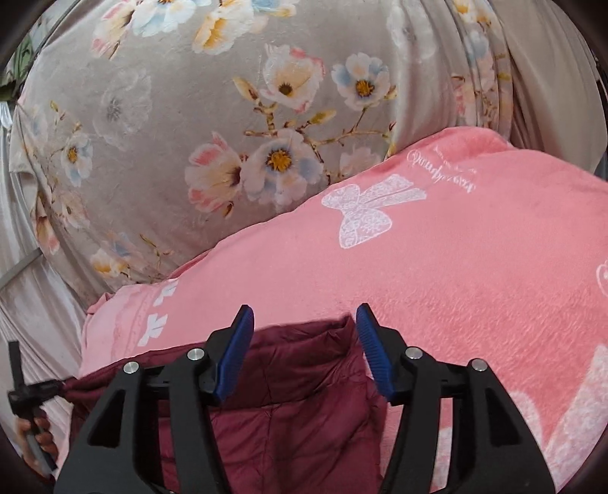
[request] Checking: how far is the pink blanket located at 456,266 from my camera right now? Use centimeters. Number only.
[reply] 25.6
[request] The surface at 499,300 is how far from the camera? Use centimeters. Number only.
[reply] 18.3
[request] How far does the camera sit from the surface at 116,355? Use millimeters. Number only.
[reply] 434
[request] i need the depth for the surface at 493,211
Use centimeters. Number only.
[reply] 28.8
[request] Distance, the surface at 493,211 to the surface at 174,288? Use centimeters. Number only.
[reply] 77.8
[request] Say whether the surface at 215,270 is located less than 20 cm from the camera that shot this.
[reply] No.
